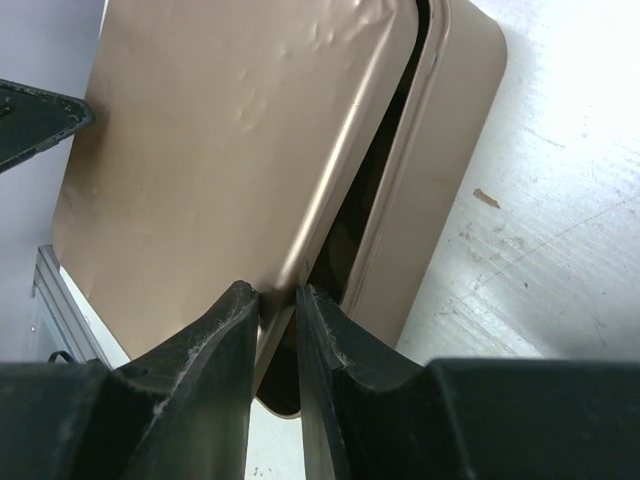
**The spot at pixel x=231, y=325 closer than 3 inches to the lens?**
Nope

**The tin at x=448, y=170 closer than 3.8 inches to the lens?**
Nope

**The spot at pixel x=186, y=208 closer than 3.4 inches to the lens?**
Nope

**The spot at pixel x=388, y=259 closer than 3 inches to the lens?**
Nope

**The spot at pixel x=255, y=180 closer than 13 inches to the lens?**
Yep

